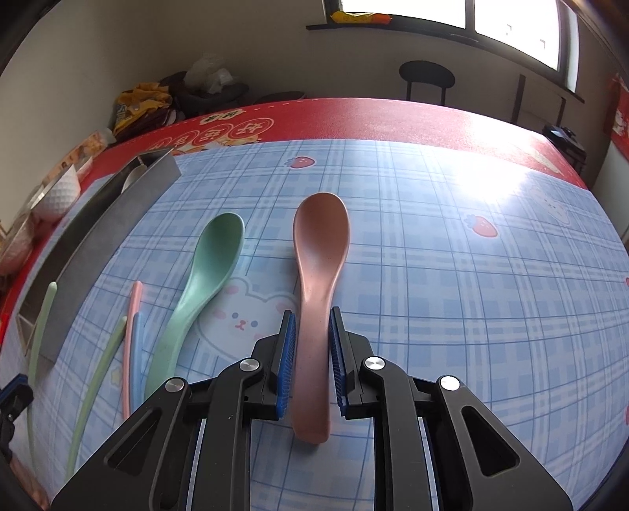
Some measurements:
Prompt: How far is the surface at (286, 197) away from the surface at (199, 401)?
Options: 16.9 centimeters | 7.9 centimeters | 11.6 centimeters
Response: 16.9 centimeters

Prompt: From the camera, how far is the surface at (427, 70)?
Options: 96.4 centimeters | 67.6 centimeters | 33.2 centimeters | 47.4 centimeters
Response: 67.6 centimeters

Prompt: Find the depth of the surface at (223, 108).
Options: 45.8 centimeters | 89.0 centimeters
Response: 89.0 centimeters

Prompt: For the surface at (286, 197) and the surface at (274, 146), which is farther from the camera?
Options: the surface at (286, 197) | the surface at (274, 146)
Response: the surface at (274, 146)

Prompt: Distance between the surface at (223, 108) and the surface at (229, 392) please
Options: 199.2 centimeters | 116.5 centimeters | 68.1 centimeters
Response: 116.5 centimeters

